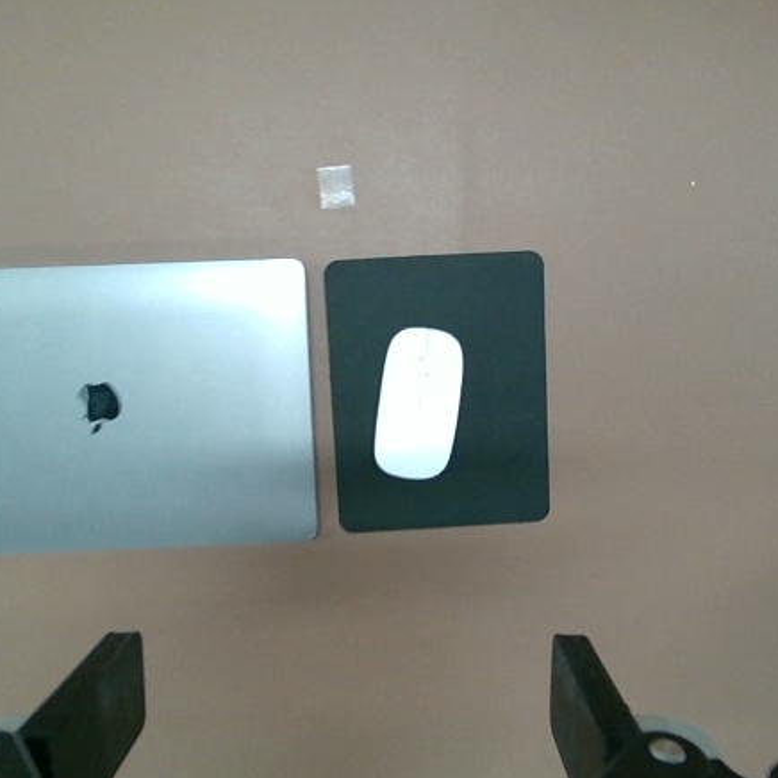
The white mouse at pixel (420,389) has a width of 2.4 inches.
